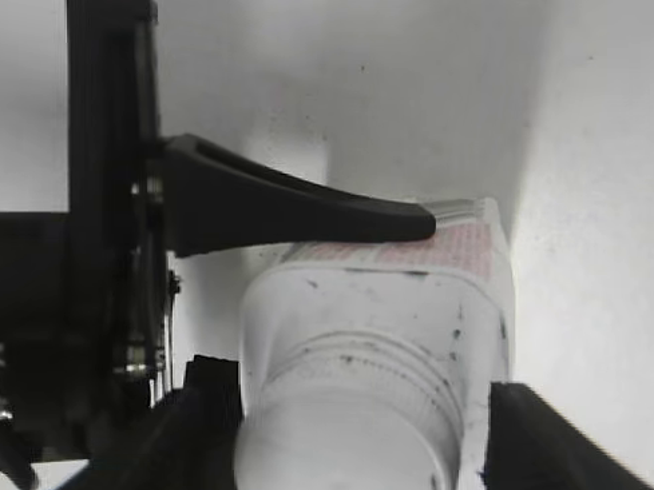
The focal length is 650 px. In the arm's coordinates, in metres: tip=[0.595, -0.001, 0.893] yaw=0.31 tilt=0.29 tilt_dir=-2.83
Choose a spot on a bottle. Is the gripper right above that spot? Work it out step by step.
Bottle: pixel (375, 346)
Spot straight below the gripper: (347, 433)
Offset right in the picture: about 0.004 m
Offset up in the picture: about 0.016 m
Picture right, in the arm's axes = (cos(yaw), sin(yaw)) = (cos(0.31), sin(0.31)) = (0.952, 0.305)
Picture up, in the arm's axes = (-sin(yaw), cos(yaw)) = (-0.305, 0.952)
Move = offset right * picture right + offset up * picture up = 0.004 * (0.952, 0.305) + 0.016 * (-0.305, 0.952) = (-0.001, 0.016) m
New position = tip + move = (0.595, -0.001) + (-0.001, 0.016) = (0.594, 0.015) m
Length of the move = sqrt((-0.001)^2 + 0.016^2) = 0.016 m
Lined up (within 0.02 m)? 0.016 < 0.02, so yes
